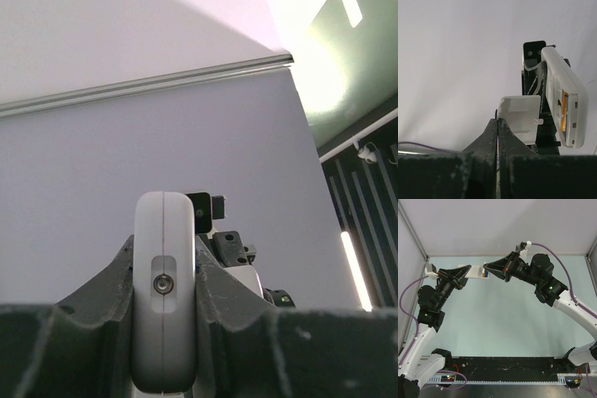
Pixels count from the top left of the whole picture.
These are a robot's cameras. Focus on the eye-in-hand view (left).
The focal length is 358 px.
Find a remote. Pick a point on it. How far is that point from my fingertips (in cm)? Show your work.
Where the fingertips would meet: at (166, 245), depth ≈ 14.9 cm
Remote: at (163, 248), depth ≈ 9.7 cm
Ahead = object depth - fingertip depth = 9.7 - 14.9 = -5.2 cm
Right of the fingertips ≈ 0.0 cm
Down from the fingertips ≈ -0.6 cm
Distance = sqrt(ahead^2 + right^2 + down^2) = sqrt((-5.2)^2 + 0.0^2 + (-0.6)^2) = 5.2 cm
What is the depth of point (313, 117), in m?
2.232
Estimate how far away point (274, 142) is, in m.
0.975
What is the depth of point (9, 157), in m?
0.921
